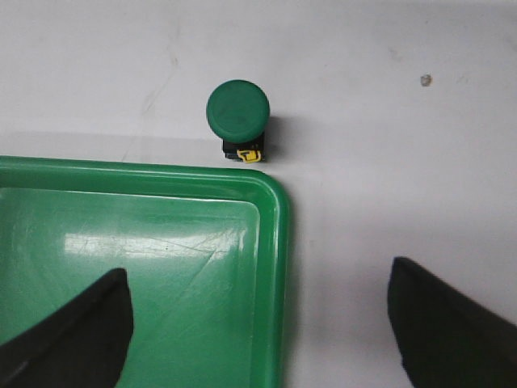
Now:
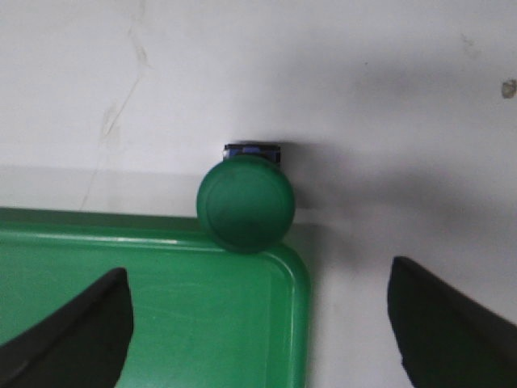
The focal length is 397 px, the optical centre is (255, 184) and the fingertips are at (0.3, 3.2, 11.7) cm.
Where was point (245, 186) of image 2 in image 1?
[238, 94]
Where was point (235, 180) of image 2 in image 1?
[231, 90]
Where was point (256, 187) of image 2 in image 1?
[245, 94]
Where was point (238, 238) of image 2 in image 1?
[233, 127]
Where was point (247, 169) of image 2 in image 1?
[239, 84]
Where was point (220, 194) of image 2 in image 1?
[222, 99]
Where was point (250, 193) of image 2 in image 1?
[241, 98]
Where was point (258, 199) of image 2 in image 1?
[246, 104]
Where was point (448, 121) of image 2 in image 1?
[386, 101]
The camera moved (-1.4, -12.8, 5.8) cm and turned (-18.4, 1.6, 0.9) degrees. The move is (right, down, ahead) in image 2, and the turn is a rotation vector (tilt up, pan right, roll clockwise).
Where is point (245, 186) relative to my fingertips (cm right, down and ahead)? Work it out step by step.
Match in image 1: (238, 94)
Lens distortion: small
Without the rotation = (238, 94) rotated by (18.4, -1.6, -0.9) degrees = (221, -56)
Disparity in y = -56 - 186 = -242 px
Pixels from centre = -56 - 184 = -240 px
Depth = (focal length * move down - pixels from centre * move ahead) / disparity = (397 * (-12.8) - (-240) * 5.8) / (-242) = (-5081.6 - (-1392)) / (-242) = -3689.6 / (-242) = 15.2 cm
Right of the camera = (x - centre x) * depth / focal length = (245 - 255) * 15.2 / 397 = -0.4 cm
Down from the camera = (y - centre y) * depth / focal length = (186 - 184) * 15.2 / 397 = 0.1 cm
From the fingertips = (right, down, depth) - fingertips = (-0.4, 0.1, 15.2) - (0.3, 3.2, 11.7) = (-0.7, -3.1, 3.5) cm
Would the fingertips close on that exact spot? no
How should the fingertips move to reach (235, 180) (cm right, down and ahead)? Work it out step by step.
Match in image 1: (231, 90)
Lens distortion: small
Without the rotation = (231, 90) rotated by (18.4, -1.6, -0.9) degrees = (213, -61)
Disparity in y = -61 - 180 = -241 px
Pixels from centre = -61 - 184 = -245 px
Depth = (focal length * move down - pixels from centre * move ahead) / disparity = (397 * (-12.8) - (-245) * 5.8) / (-241) = (-5081.6 - (-1421)) / (-241) = -3660.6 / (-241) = 15.2 cm
Right of the camera = (x - centre x) * depth / focal length = (235 - 255) * 15.2 / 397 = -0.8 cm
Down from the camera = (y - centre y) * depth / focal length = (180 - 184) * 15.2 / 397 = -0.2 cm
From the fingertips = (right, down, depth) - fingertips = (-0.8, -0.2, 15.2) - (0.3, 3.2, 11.7) = (-1.1, -3.4, 3.5) cm
Would the fingertips close on that exact spot? no
